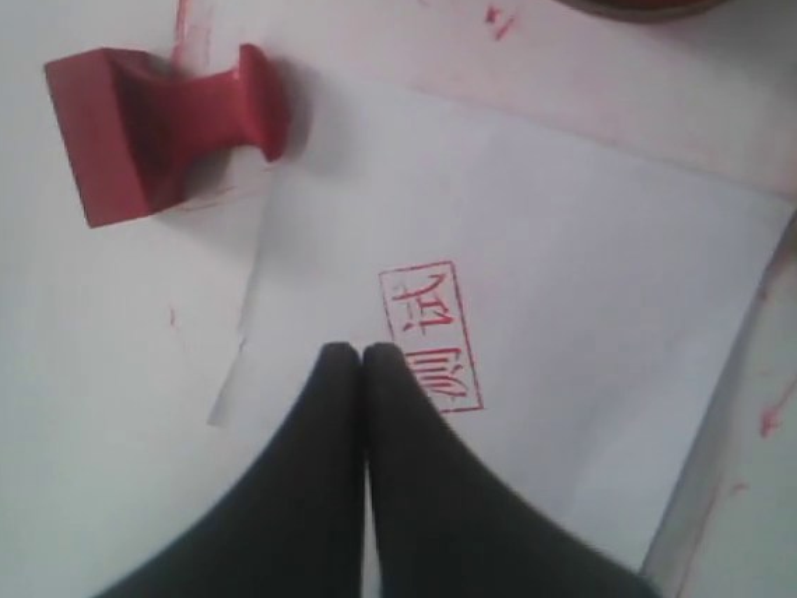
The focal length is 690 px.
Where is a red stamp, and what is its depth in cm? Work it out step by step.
Location: (422, 296)
Edge pixels: (416, 268), (445, 411)
Span in the image = sqrt((445 - 416)**2 + (411 - 268)**2) = 146 px
Actual span ~ 4.0 cm
Depth = focal length * actual span / span in the image = 690 * 4.0 / 146 = 18.9 cm
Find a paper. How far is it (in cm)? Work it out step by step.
Location: (575, 270)
Edge pixels: (265, 231), (713, 386)
Span in the image = sqrt((713 - 265)**2 + (386 - 231)**2) = 474 px
Actual span ~ 11.9 cm
Depth = focal length * actual span / span in the image = 690 * 11.9 / 474 = 17.3 cm
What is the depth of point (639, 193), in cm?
16.1
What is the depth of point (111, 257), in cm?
21.3
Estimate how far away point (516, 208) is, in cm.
17.1
